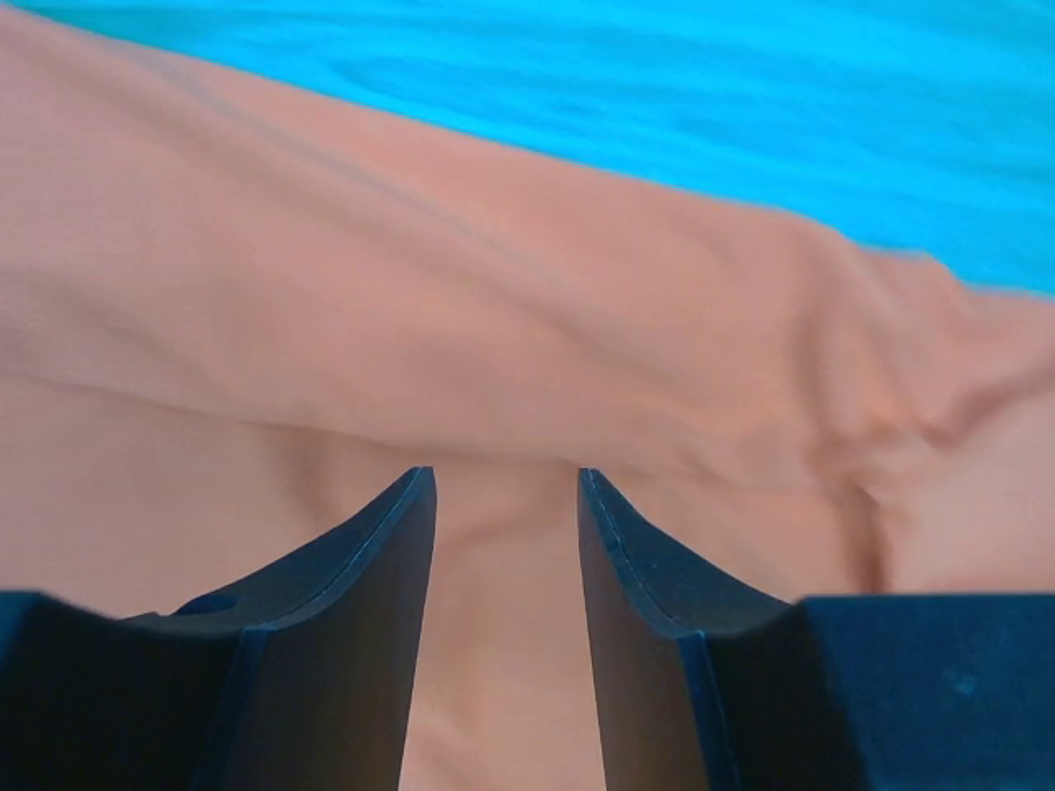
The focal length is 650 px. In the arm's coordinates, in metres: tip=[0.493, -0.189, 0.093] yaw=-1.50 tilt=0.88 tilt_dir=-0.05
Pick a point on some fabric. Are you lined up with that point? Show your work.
Fabric: pixel (281, 295)
Where the gripper would land if it went straight down: (481, 457)
Gap right in the picture ≈ -0.065 m
Gap up in the picture ≈ 0.054 m
Picture right, in the arm's axes = (cos(yaw), sin(yaw)) = (cos(-1.50), sin(-1.50)) = (0.071, -0.997)
Picture up, in the arm's axes = (-sin(yaw), cos(yaw)) = (0.997, 0.071)
Move = gap right × picture right + gap up × picture up = -0.065 × (0.071, -0.997) + 0.054 × (0.997, 0.071) = (0.049, 0.069) m
New position = tip + move = (0.493, -0.189) + (0.049, 0.069) = (0.542, -0.120) m
Length of the move = √(0.049² + 0.069²) = 0.085 m
Lined up (within 0.02 m)? 0.085 ≥ 0.02, so no
